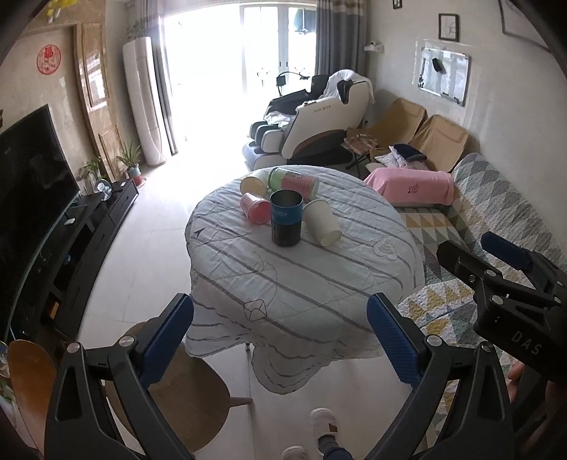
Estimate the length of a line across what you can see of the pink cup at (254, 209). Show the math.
Real size ~ 6.0 cm
Opposite edges: (250, 221), (260, 197)
Size in pixels = sqrt((260 - 250)**2 + (221 - 197)**2) = 26 px
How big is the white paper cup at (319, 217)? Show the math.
Real size ~ 10.4 cm
Opposite edges: (310, 202), (334, 242)
Size in pixels = sqrt((334 - 310)**2 + (242 - 202)**2) = 47 px
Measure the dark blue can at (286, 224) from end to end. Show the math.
Real size ~ 12.0 cm
Opposite edges: (286, 189), (286, 246)
Size in pixels = 246 - 189 = 57 px
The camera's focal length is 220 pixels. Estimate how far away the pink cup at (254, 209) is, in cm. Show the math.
Distance = focal length * real size / size in pixels = 220 * 6.0 / 26 = 50.8 cm
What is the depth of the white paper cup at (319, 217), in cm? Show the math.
Distance = focal length * real size / size in pixels = 220 * 10.4 / 47 = 48.7 cm
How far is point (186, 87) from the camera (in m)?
2.359
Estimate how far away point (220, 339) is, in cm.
48.7
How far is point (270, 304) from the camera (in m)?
0.376
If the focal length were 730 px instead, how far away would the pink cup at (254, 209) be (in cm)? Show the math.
Distance = focal length * real size / size in pixels = 730 * 6.0 / 26 = 168.5 cm
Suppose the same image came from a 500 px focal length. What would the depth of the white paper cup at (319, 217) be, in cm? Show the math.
Distance = focal length * real size / size in pixels = 500 * 10.4 / 47 = 110.6 cm
